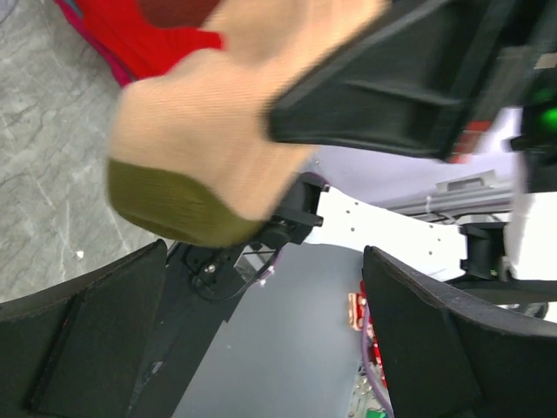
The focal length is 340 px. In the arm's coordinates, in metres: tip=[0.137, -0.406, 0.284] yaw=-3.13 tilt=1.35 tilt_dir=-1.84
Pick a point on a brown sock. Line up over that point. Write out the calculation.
Brown sock: at (197, 174)
Spot straight below the gripper: (42, 287)
Offset right in the image ≈ -0.048 m (measured parallel to the ground, though from here the point appears right of the landing spot)
Offset up in the image ≈ 0.016 m
Image right, in the arm's axes = (cos(yaw), sin(yaw)) = (cos(-3.13), sin(-3.13)) = (-1.000, -0.012)
Image up, in the arm's axes = (-sin(yaw), cos(yaw)) = (0.012, -1.000)
Move = offset right × image right + offset up × image up = -0.048 × (-1.000, -0.012) + 0.016 × (0.012, -1.000) = (0.048, -0.015) m
Goal = tip + move = (0.137, -0.406) + (0.048, -0.015) = (0.185, -0.421) m
Length of the move = √(0.048² + (-0.015)²) = 0.050 m
Lined up before moving (within 0.02 m)? 0.050 ≥ 0.02, so no
